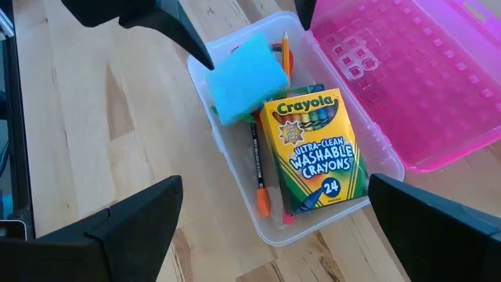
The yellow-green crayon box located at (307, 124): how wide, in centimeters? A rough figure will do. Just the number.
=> 7
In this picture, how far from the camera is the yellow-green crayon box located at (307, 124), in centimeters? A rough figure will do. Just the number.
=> 22
